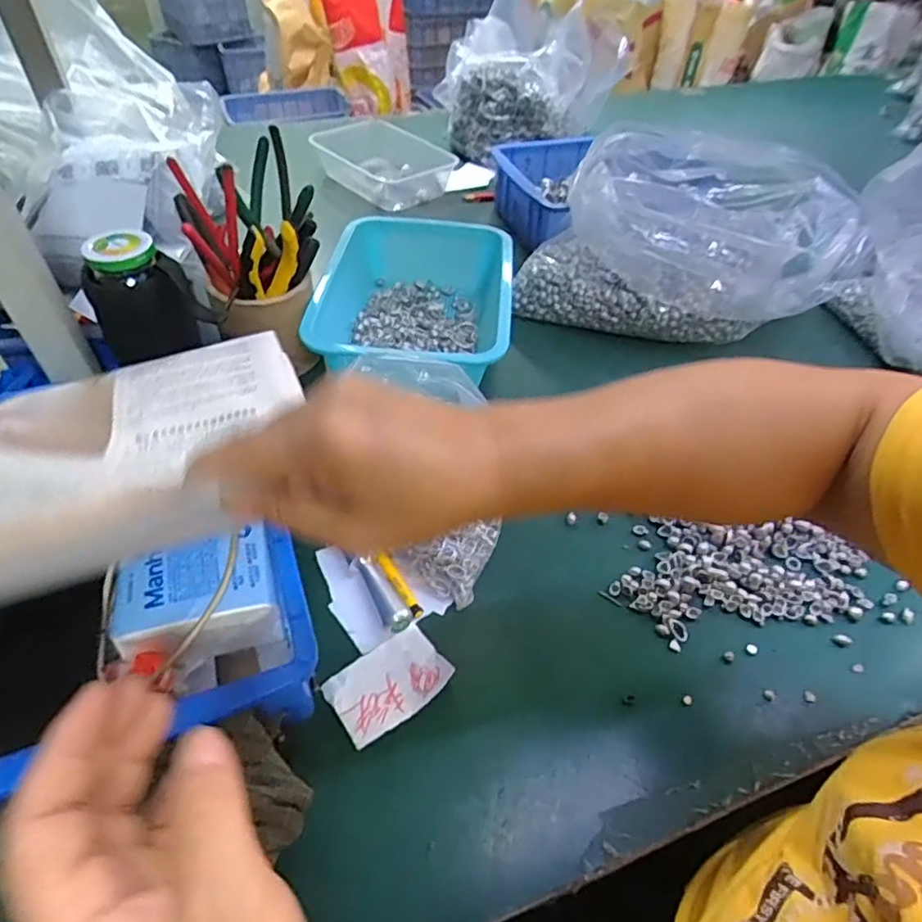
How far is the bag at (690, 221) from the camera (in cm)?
61.5
